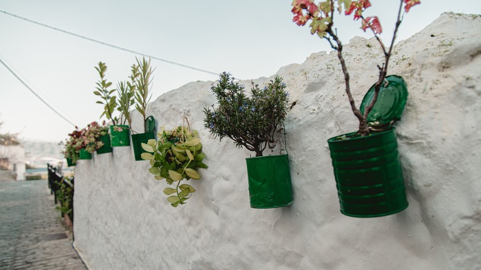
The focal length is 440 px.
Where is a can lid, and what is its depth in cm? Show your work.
Location: (386, 103)
Endpoints: (370, 129), (401, 77)
Apparent span = √((401 − 370)² + (129 − 77)²) = 61 px
Physical span ≈ 13.3 cm
Distance = focal length × physical span / apparent span = 440 × 13.3 / 61 = 95.9 cm
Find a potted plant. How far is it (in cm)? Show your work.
Location: (254, 135)
Endpoints: (228, 73), (279, 206)
Apparent span = √((279 − 228)² + (206 − 73)²) = 142 px
Physical span ≈ 37.3 cm
Distance = focal length × physical span / apparent span = 440 × 37.3 / 142 = 115.6 cm
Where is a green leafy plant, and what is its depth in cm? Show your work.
Location: (176, 161)
Endpoints: (172, 129), (179, 204)
Apparent span = √((179 − 172)² + (204 − 129)²) = 75 px
Physical span ≈ 25.8 cm
Distance = focal length × physical span / apparent span = 440 × 25.8 / 75 = 151.4 cm
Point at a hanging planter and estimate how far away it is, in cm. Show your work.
Location: (372, 159)
Endpoints: (361, 217), (388, 76)
Apparent span = √((388 − 361)² + (217 − 76)²) = 144 px
Physical span ≈ 28.5 cm
Distance = focal length × physical span / apparent span = 440 × 28.5 / 144 = 87.1 cm
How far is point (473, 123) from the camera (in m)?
0.85
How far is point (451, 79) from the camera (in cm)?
90.3
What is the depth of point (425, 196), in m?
0.90
